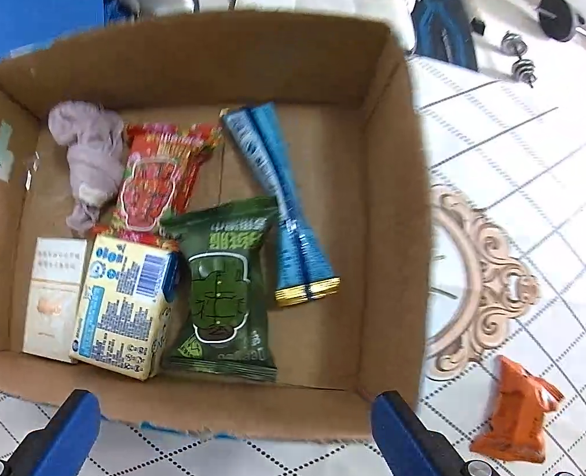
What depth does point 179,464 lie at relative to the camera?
9.38 inches

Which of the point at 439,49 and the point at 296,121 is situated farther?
the point at 439,49

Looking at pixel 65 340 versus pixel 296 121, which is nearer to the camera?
pixel 65 340

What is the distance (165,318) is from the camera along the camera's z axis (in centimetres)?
23.8

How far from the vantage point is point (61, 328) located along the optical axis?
0.777 ft

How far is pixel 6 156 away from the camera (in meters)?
0.245

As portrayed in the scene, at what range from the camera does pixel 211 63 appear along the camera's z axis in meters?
0.249

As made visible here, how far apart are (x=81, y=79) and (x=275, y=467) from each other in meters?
0.369

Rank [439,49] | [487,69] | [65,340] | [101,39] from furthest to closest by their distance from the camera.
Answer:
[487,69]
[439,49]
[65,340]
[101,39]

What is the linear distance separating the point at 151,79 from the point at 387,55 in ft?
0.612

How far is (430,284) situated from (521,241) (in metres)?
0.209

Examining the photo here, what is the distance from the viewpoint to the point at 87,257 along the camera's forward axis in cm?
25.8

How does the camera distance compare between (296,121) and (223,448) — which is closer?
(223,448)

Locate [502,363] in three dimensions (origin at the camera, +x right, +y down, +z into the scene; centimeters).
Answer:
(19.5, 10.2, 26.5)

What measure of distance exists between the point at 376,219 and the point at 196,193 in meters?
0.145

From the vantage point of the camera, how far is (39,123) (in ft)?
0.944

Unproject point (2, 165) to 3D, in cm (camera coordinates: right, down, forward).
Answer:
(-26.0, -8.1, 24.1)

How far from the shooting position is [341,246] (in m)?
0.277

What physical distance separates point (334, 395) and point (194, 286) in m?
0.125

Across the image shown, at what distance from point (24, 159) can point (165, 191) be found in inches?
6.82

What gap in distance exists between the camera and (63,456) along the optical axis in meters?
0.066

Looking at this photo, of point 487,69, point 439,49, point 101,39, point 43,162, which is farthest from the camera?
point 487,69

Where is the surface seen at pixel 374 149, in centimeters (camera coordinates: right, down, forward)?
(6.6, -7.1, 27.2)
